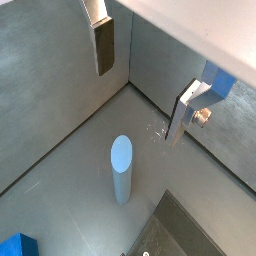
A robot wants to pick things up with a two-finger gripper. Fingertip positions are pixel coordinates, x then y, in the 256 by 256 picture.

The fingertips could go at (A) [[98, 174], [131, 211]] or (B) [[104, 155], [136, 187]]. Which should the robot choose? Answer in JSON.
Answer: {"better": "B", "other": "slips"}

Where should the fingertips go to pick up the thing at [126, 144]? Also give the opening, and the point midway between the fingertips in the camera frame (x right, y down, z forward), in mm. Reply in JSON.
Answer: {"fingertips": [[105, 166], [138, 167]], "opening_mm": 49, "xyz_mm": [-4, 42, 232]}

